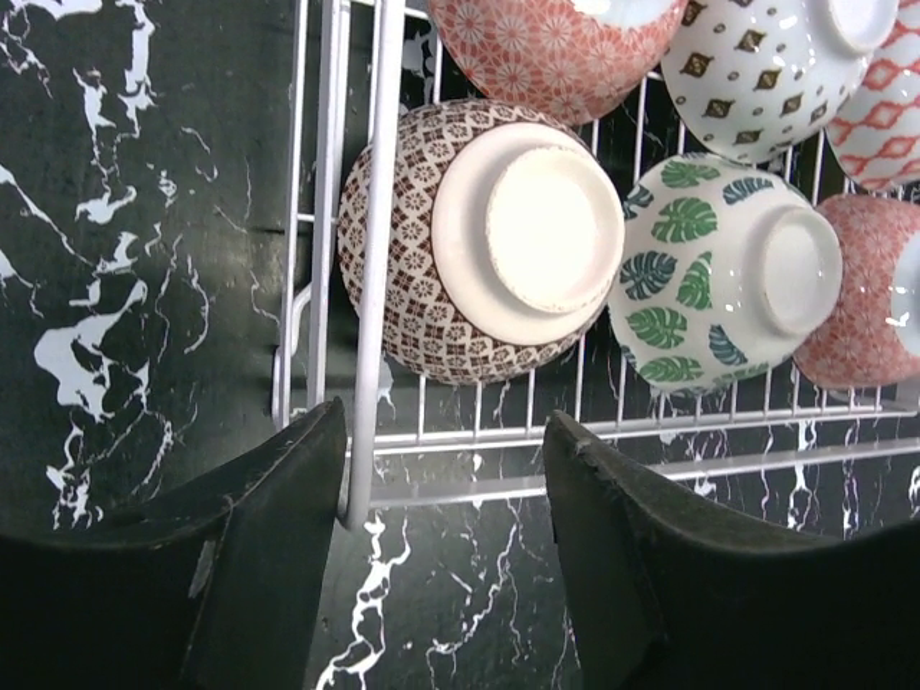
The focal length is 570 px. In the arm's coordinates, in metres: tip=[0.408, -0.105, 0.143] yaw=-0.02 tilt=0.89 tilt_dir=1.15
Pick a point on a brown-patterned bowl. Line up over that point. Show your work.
Brown-patterned bowl: at (506, 233)
Where the gripper would land: (331, 371)
Error right in the image ≈ 0.029 m
Error up in the image ≈ 0.053 m
Image right, in the arm's axes = (cos(yaw), sin(yaw)) = (cos(-0.02), sin(-0.02)) = (1.000, -0.020)
Image up, in the arm's axes = (-sin(yaw), cos(yaw)) = (0.020, 1.000)
Move = error right · image right + error up · image up = 0.029 · (1.000, -0.020) + 0.053 · (0.020, 1.000) = (0.030, 0.052) m
Target = tip + move = (0.408, -0.105) + (0.030, 0.052) = (0.438, -0.053) m
Distance to move = √(0.030² + 0.052²) = 0.060 m
Lined up to begin with (within 0.02 m)? 0.060 ≥ 0.02, so no
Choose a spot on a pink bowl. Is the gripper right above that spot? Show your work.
Pink bowl: at (564, 58)
Where the gripper would land: (331, 371)
Error right in the image ≈ 0.067 m
Error up in the image ≈ 0.121 m
Image right, in the arm's axes = (cos(yaw), sin(yaw)) = (cos(-0.02), sin(-0.02)) = (1.000, -0.020)
Image up, in the arm's axes = (-sin(yaw), cos(yaw)) = (0.020, 1.000)
Move = error right · image right + error up · image up = 0.067 · (1.000, -0.020) + 0.121 · (0.020, 1.000) = (0.069, 0.120) m
Target = tip + move = (0.408, -0.105) + (0.069, 0.120) = (0.477, 0.015) m
Distance to move = √(0.069² + 0.120²) = 0.138 m
Lined up (within 0.02 m)? 0.138 ≥ 0.02, so no
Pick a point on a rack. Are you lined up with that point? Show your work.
Rack: at (848, 406)
Where the gripper would land: (331, 371)
Error right in the image ≈ 0.375 m
Error up in the image ≈ -0.040 m
Image right, in the arm's axes = (cos(yaw), sin(yaw)) = (cos(-0.02), sin(-0.02)) = (1.000, -0.020)
Image up, in the arm's axes = (-sin(yaw), cos(yaw)) = (0.020, 1.000)
Move = error right · image right + error up · image up = 0.375 · (1.000, -0.020) + (-0.040) · (0.020, 1.000) = (0.374, -0.048) m
Target = tip + move = (0.408, -0.105) + (0.374, -0.048) = (0.782, -0.153) m
Distance to move = √(0.374² + (-0.048)²) = 0.377 m
Lined up (within 0.02 m)? 0.377 ≥ 0.02, so no
